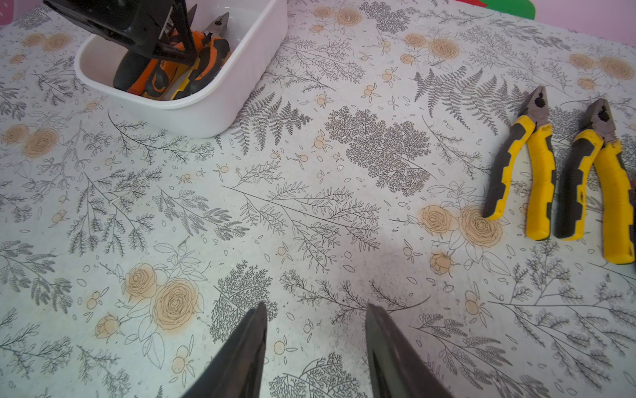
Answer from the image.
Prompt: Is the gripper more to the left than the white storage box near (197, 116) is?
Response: No

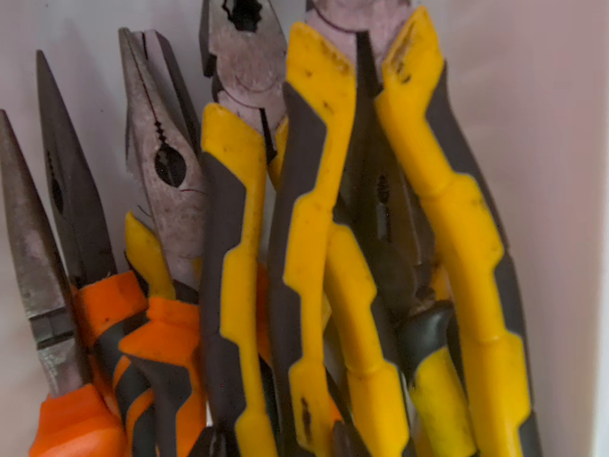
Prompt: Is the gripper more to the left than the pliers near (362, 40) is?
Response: Yes

